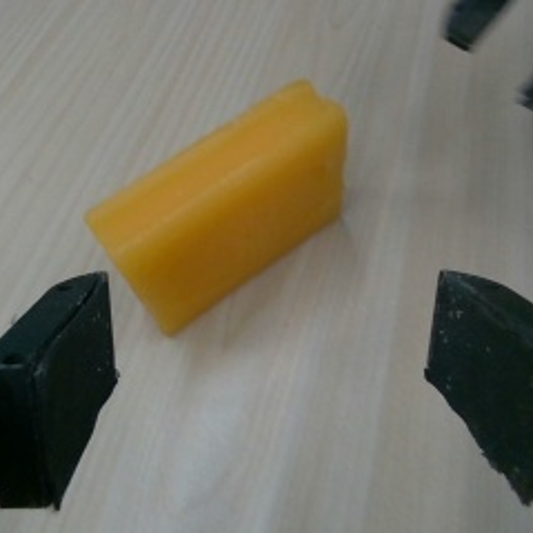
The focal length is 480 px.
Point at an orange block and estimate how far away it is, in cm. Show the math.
Position in the image: (227, 200)
Endpoints: (126, 276), (347, 124)
Size in pixels = √((347 - 126)² + (276 - 124)²) = 268 px
Actual size ≈ 10.5 cm
Depth = focal length × actual size / size in pixels = 480 × 10.5 / 268 = 18.8 cm
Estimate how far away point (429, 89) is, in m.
0.291
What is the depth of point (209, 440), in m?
0.200
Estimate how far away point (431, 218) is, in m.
0.242
